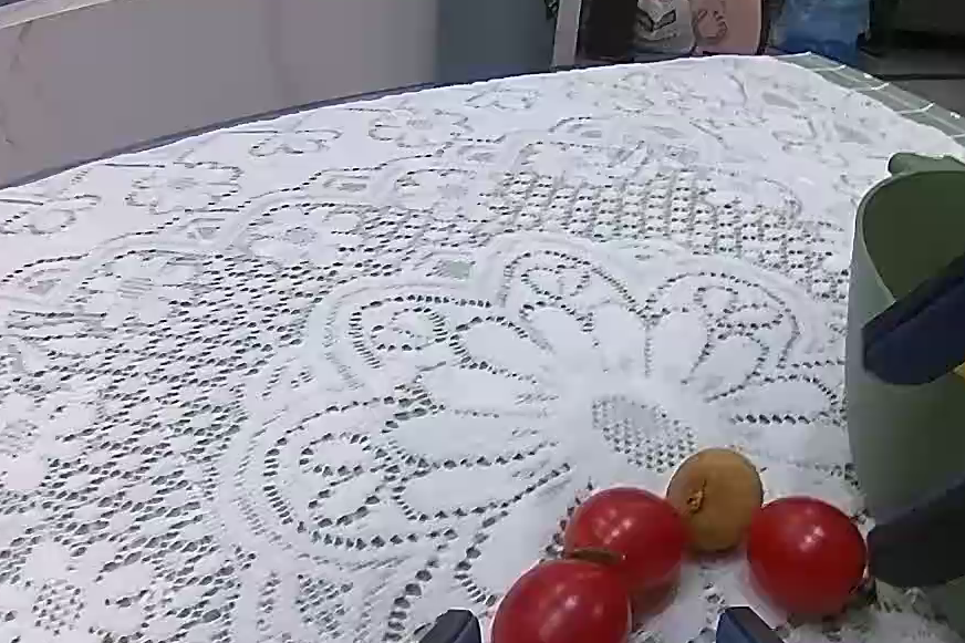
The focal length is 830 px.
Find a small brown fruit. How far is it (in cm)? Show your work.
Location: (715, 498)
Opposite edges: (697, 451), (740, 546)
Apparent span = sqrt((740 - 697)^2 + (546 - 451)^2) = 104 px
Actual span: about 2.8 cm
Distance from the camera = focal length * actual span / apparent span = 830 * 2.8 / 104 = 22.3 cm
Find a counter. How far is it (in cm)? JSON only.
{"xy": [151, 358], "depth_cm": 25.7}
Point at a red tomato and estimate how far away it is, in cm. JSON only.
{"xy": [562, 634], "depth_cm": 16.8}
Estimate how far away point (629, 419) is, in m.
0.260
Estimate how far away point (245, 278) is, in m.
0.300
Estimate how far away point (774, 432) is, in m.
0.266
